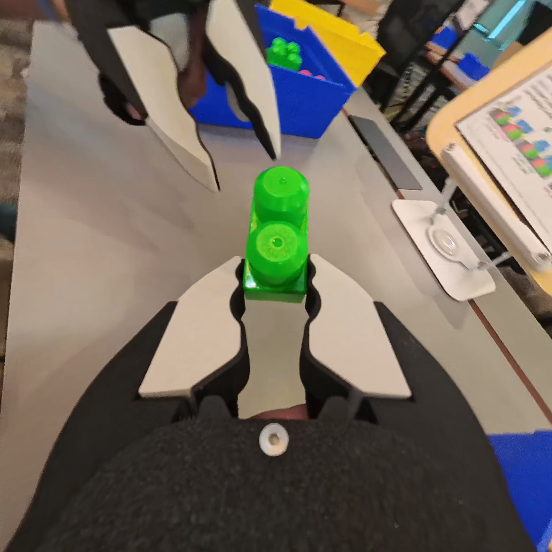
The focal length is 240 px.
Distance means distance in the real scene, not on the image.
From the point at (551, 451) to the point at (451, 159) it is 0.35 meters.
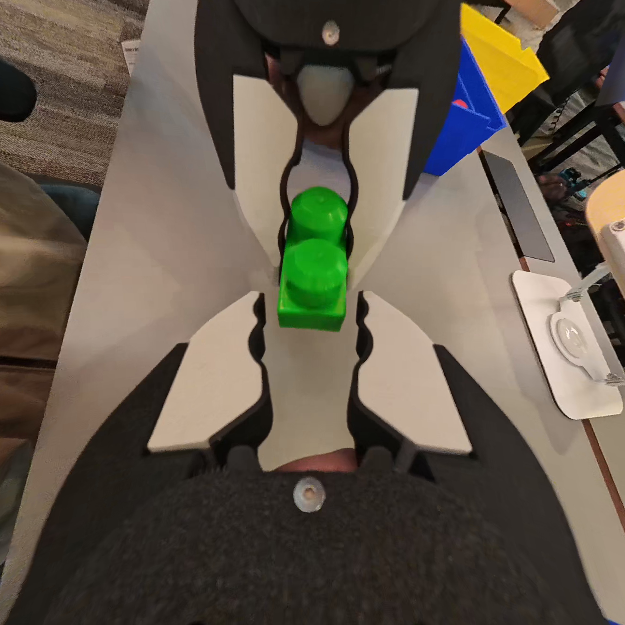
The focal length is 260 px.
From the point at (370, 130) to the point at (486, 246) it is 0.41 meters.
